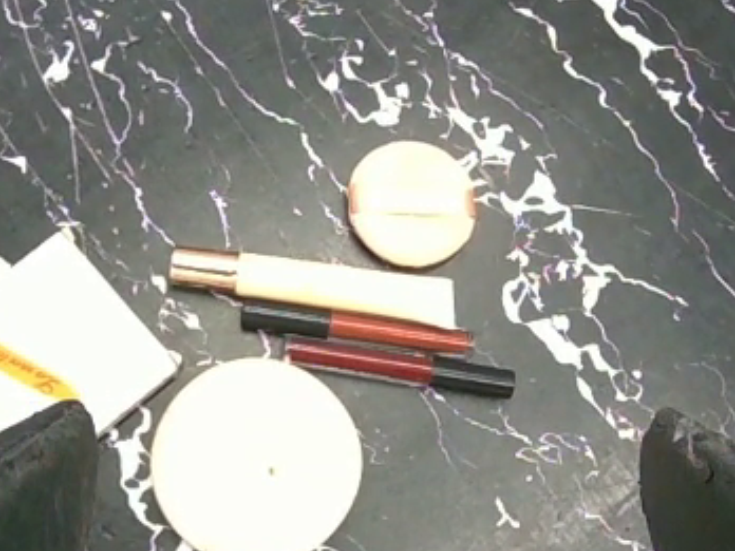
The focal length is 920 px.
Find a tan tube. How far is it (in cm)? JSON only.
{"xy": [313, 283], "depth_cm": 40.1}
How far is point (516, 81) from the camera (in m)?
0.448
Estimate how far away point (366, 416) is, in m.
0.407
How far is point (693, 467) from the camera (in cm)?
12.2
